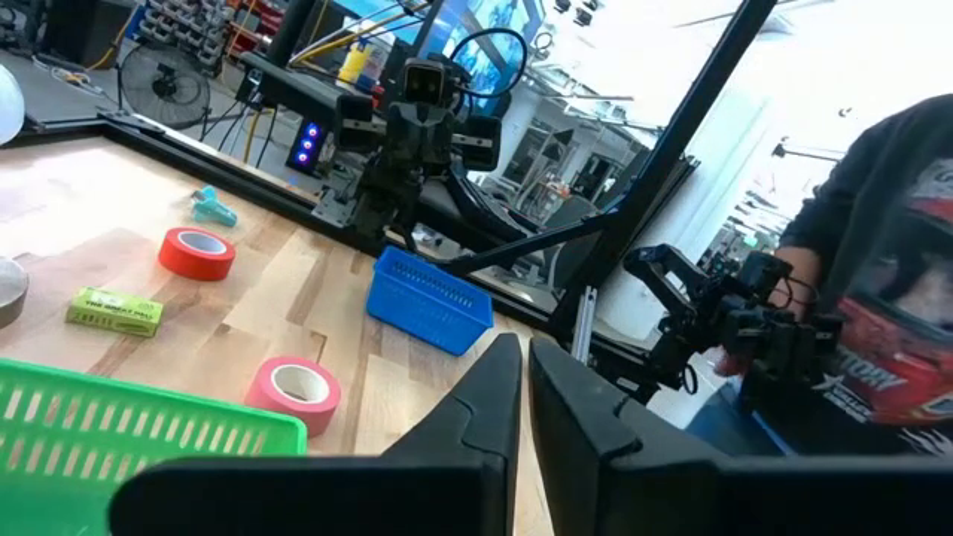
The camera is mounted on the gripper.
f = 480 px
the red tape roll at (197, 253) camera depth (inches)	18.8
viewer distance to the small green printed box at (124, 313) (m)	0.370
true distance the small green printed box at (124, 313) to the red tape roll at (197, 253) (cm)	11.8
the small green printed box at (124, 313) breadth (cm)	2.9
